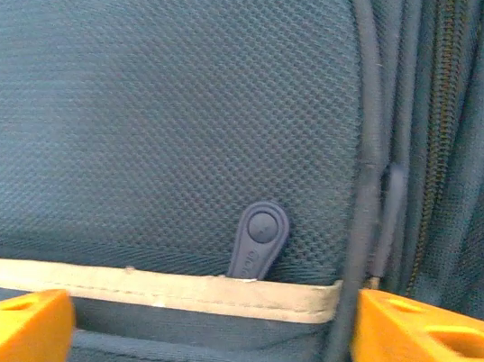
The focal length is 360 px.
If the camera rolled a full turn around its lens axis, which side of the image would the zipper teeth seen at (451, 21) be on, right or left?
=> right
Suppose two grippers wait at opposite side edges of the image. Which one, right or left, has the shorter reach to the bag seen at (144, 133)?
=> left
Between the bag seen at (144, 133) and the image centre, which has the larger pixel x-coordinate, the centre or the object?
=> the centre
